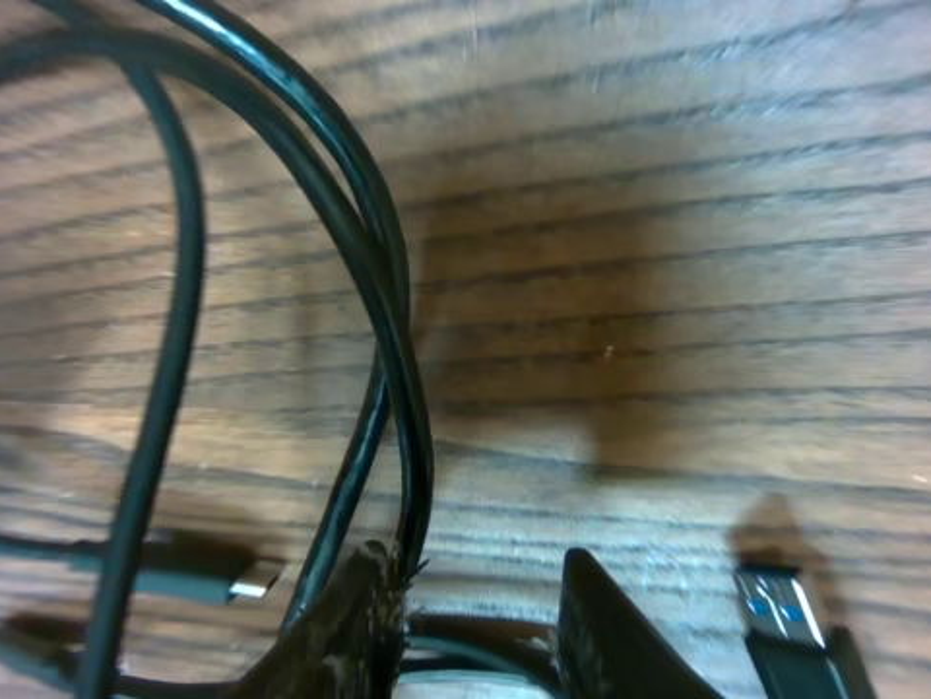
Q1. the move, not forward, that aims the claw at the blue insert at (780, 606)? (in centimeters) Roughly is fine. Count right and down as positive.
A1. (5, 1)

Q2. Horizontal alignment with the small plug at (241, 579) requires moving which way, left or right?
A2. left

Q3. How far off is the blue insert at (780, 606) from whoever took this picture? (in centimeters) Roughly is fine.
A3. 10

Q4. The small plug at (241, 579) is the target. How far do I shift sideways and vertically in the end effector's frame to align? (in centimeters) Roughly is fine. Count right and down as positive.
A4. (-5, 3)

